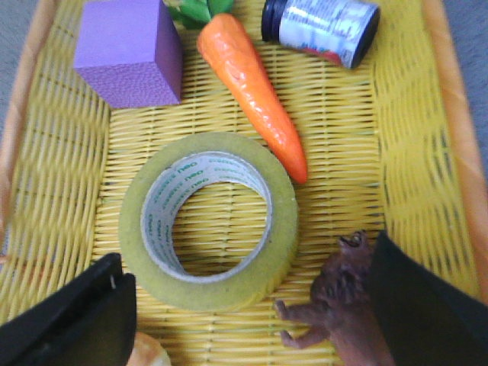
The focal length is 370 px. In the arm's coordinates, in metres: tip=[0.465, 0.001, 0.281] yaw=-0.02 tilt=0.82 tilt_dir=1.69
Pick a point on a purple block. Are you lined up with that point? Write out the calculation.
Purple block: pixel (130, 52)
Spot straight below the gripper: (280, 312)
Offset right in the picture ≈ -0.088 m
Offset up in the picture ≈ 0.166 m
Picture right, in the arm's axes = (cos(yaw), sin(yaw)) = (cos(-0.02), sin(-0.02)) = (1.000, -0.020)
Picture up, in the arm's axes = (-sin(yaw), cos(yaw)) = (0.020, 1.000)
Move = offset right * picture right + offset up * picture up = -0.088 * (1.000, -0.020) + 0.166 * (0.020, 1.000) = (-0.085, 0.168) m
Goal = tip + move = (0.465, 0.001) + (-0.085, 0.168) = (0.380, 0.169) m
Length of the move = sqrt((-0.085)^2 + 0.168^2) = 0.188 m
Lined up (within 0.02 m)? 0.188 >= 0.02, so no
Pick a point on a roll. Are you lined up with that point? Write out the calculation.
Roll: pixel (199, 160)
Spot straight below the gripper: (280, 312)
Offset right in the picture ≈ -0.047 m
Offset up in the picture ≈ 0.095 m
Picture right, in the arm's axes = (cos(yaw), sin(yaw)) = (cos(-0.02), sin(-0.02)) = (1.000, -0.020)
Picture up, in the arm's axes = (-sin(yaw), cos(yaw)) = (0.020, 1.000)
Move = offset right * picture right + offset up * picture up = -0.047 * (1.000, -0.020) + 0.095 * (0.020, 1.000) = (-0.045, 0.096) m
Goal = tip + move = (0.465, 0.001) + (-0.045, 0.096) = (0.420, 0.097) m
Length of the move = sqrt((-0.045)^2 + 0.096^2) = 0.106 m
Lined up (within 0.02 m)? 0.106 >= 0.02, so no
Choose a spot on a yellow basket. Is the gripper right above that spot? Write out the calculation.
Yellow basket: pixel (385, 126)
Spot straight below the gripper: (280, 312)
Offset right in the picture ≈ 0.083 m
Offset up in the picture ≈ 0.126 m
Picture right, in the arm's axes = (cos(yaw), sin(yaw)) = (cos(-0.02), sin(-0.02)) = (1.000, -0.020)
Picture up, in the arm's axes = (-sin(yaw), cos(yaw)) = (0.020, 1.000)
Move = offset right * picture right + offset up * picture up = 0.083 * (1.000, -0.020) + 0.126 * (0.020, 1.000) = (0.086, 0.124) m
Goal = tip + move = (0.465, 0.001) + (0.086, 0.124) = (0.551, 0.125) m
Length of the move = sqrt(0.086^2 + 0.124^2) = 0.151 m
Lined up (within 0.02 m)? 0.151 >= 0.02, so no
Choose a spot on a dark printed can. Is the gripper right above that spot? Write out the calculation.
Dark printed can: pixel (334, 30)
Spot straight below the gripper: (280, 312)
Offset right in the picture ≈ 0.051 m
Offset up in the picture ≈ 0.186 m
Picture right, in the arm's axes = (cos(yaw), sin(yaw)) = (cos(-0.02), sin(-0.02)) = (1.000, -0.020)
Picture up, in the arm's axes = (-sin(yaw), cos(yaw)) = (0.020, 1.000)
Move = offset right * picture right + offset up * picture up = 0.051 * (1.000, -0.020) + 0.186 * (0.020, 1.000) = (0.055, 0.185) m
Goal = tip + move = (0.465, 0.001) + (0.055, 0.185) = (0.520, 0.186) m
Length of the move = sqrt(0.055^2 + 0.185^2) = 0.193 m
Lined up (within 0.02 m)? 0.193 >= 0.02, so no
